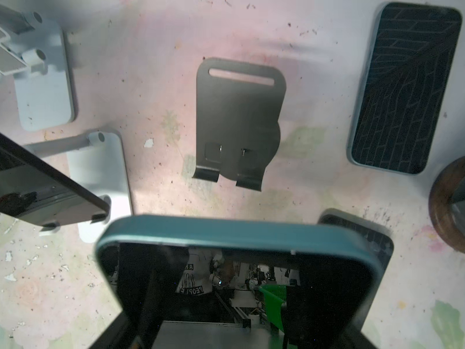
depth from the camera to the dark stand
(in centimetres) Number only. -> 13.7
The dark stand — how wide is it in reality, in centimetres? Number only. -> 5.9
